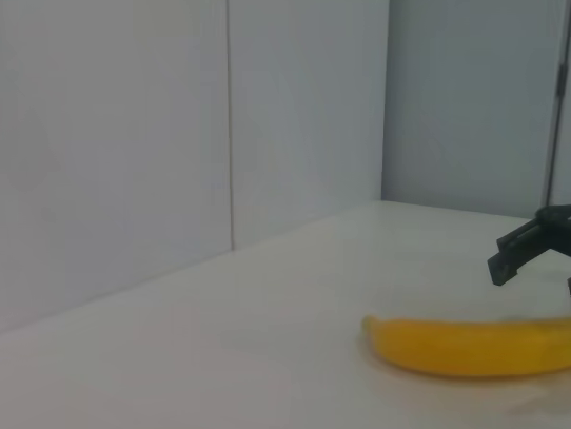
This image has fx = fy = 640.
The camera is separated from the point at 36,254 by 53.0 centimeters.
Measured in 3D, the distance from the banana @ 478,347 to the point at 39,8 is 40.4 centimeters.
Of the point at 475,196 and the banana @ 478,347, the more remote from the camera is the point at 475,196.
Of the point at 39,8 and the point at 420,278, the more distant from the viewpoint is the point at 420,278.
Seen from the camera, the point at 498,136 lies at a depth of 92.4 centimeters.
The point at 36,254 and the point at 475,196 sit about 65.0 centimeters from each other.
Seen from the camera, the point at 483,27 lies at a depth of 90.2 centimeters.
